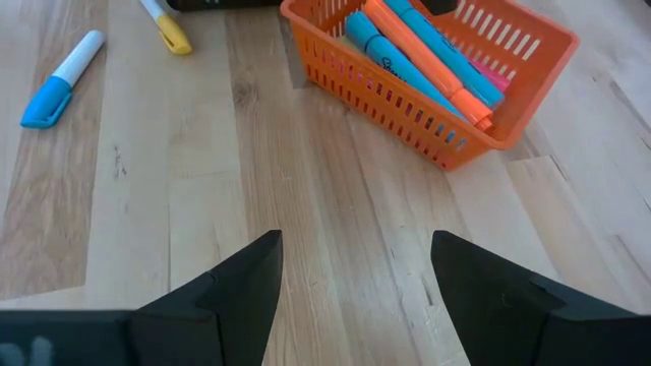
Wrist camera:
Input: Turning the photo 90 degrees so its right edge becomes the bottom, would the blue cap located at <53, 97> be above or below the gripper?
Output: Above.
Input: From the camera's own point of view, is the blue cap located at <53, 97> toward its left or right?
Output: Left.
